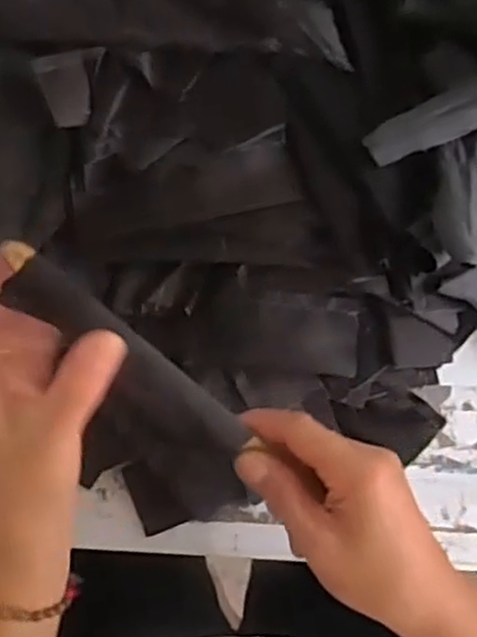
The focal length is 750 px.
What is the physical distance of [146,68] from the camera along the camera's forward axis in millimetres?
517

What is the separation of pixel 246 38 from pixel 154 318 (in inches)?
7.86

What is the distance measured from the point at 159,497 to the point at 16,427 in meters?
0.192

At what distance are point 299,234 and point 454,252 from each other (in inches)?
3.85

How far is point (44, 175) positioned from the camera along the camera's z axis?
50.6 cm

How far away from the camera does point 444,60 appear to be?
1.819 ft

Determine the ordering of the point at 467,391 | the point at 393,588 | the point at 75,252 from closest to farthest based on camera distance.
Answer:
the point at 393,588, the point at 75,252, the point at 467,391

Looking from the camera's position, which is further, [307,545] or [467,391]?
[467,391]

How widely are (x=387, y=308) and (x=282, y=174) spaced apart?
117 millimetres

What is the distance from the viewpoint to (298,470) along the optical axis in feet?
1.330

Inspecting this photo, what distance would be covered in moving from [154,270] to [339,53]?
0.206m

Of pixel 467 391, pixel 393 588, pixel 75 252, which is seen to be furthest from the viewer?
pixel 467 391

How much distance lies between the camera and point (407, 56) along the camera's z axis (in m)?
0.552

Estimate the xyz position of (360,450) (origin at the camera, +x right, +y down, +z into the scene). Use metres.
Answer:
(0.060, 0.068, 0.390)

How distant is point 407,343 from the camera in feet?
1.756

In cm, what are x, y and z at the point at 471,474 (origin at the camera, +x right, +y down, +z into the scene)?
(16.0, 11.1, 55.1)

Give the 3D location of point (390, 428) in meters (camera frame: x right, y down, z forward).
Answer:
(0.104, 0.079, 0.545)

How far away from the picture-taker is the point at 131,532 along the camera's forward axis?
0.511 metres

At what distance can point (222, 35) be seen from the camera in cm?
52.1

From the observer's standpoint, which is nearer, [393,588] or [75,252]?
[393,588]

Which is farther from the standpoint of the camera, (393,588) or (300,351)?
(300,351)

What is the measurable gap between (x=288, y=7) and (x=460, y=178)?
17.0cm

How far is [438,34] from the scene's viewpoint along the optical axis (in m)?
0.550
